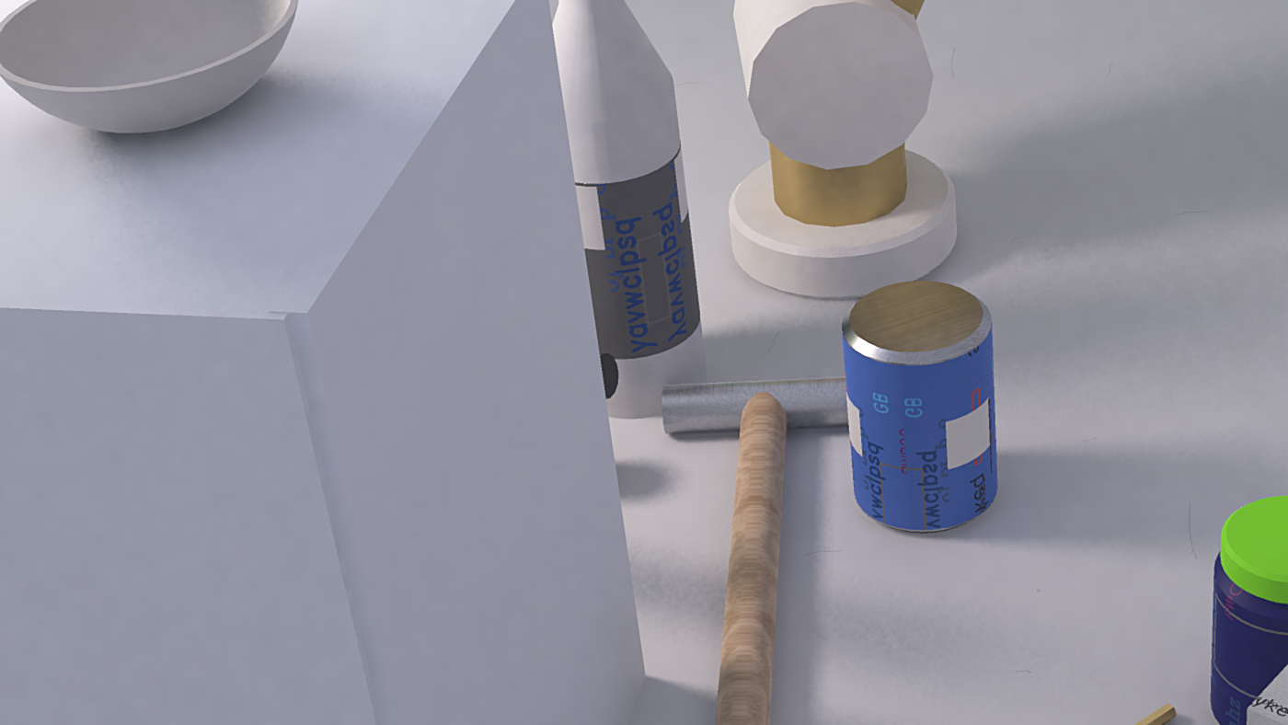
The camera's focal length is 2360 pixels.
> how long is the can located at x=921, y=405
about 0.127 metres
> What distance separates the hammer located at x=753, y=514 from the camera?
about 1.188 metres
> How wide is the can located at x=921, y=405 from the gripper's point of view?
about 0.072 metres
> Identify whichever of the bowl located at x=140, y=55 and the can located at x=921, y=405 lies farther from the camera.
the can
